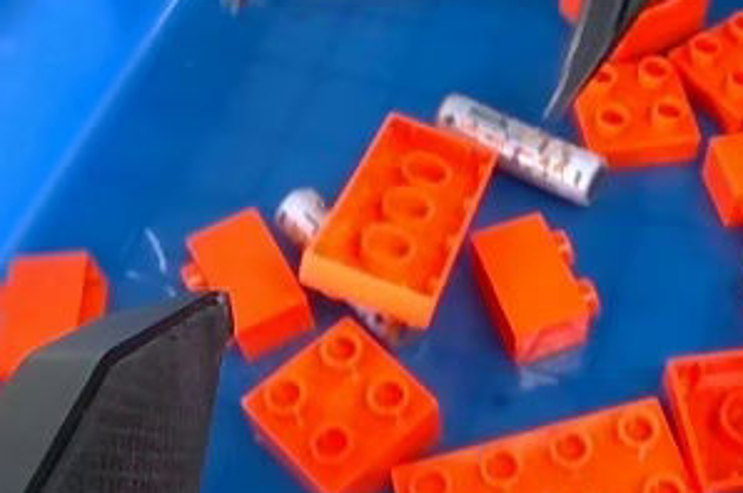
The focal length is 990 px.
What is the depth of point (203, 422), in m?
0.10
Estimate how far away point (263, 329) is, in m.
0.22
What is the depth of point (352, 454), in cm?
19.8
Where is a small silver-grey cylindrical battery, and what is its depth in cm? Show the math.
Location: (524, 150)
Edges: (439, 112), (594, 182)
Size in pixels = √((594 − 439)² + (182 − 112)²) = 170 px
Physical size ≈ 4.6 cm
Depth = focal length × physical size ÷ size in pixels = 990 × 4.6 ÷ 170 = 26.8 cm
